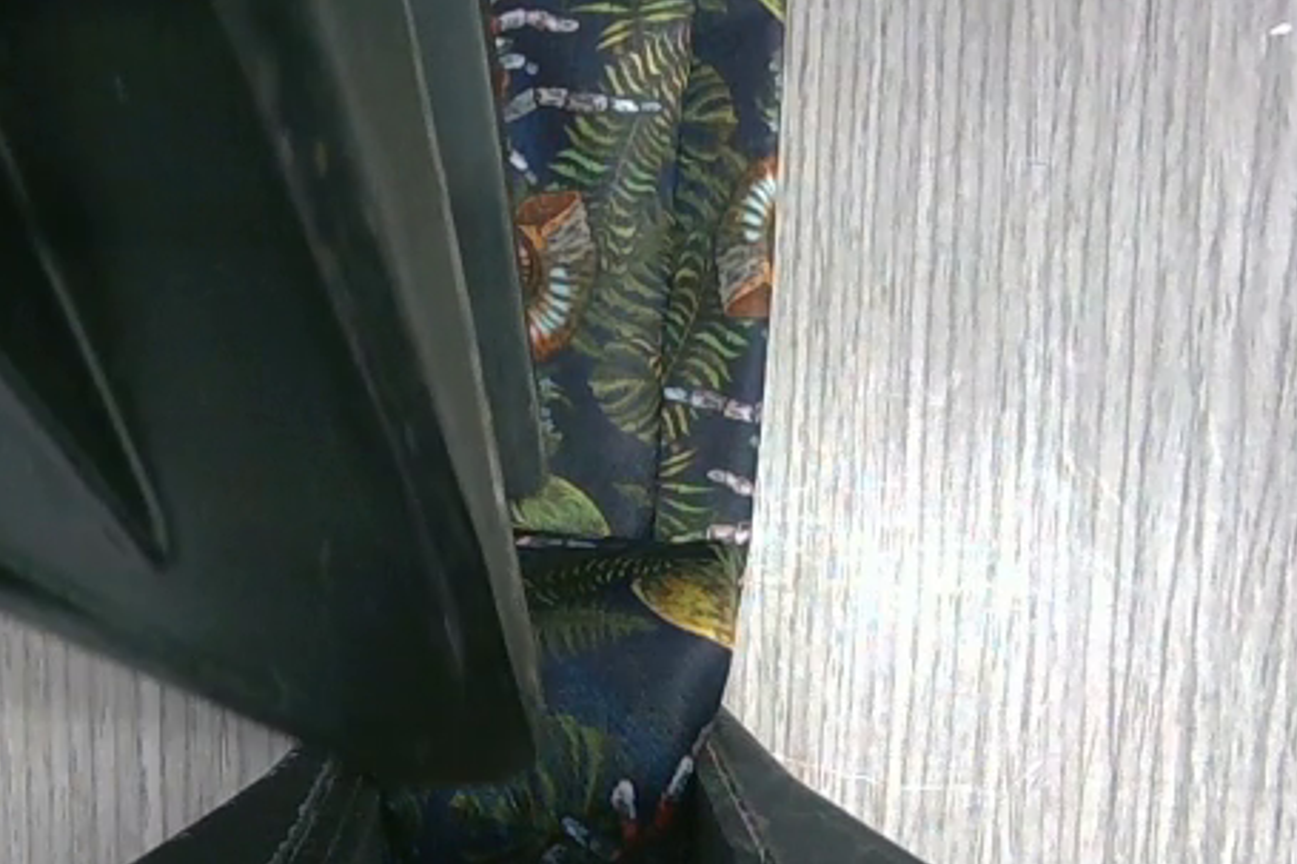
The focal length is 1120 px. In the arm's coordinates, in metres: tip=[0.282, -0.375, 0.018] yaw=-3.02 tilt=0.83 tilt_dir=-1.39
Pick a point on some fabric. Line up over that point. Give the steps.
Fabric: at (645, 226)
Where the gripper would land: (536, 710)
Error right in the image ≈ 0.013 m
Error up in the image ≈ 0.059 m
Image right, in the arm's axes = (cos(yaw), sin(yaw)) = (cos(-3.02), sin(-3.02)) = (-0.993, -0.121)
Image up, in the arm's axes = (-sin(yaw), cos(yaw)) = (0.121, -0.993)
Move = error right × image right + error up × image up = 0.013 × (-0.993, -0.121) + 0.059 × (0.121, -0.993) = (-0.006, -0.060) m
Goal = tip + move = (0.282, -0.375) + (-0.006, -0.060) = (0.276, -0.435) m
Distance to move = √((-0.006)² + (-0.060)²) = 0.060 m
Lined up to begin with (within 0.02 m)? 0.060 ≥ 0.02, so no
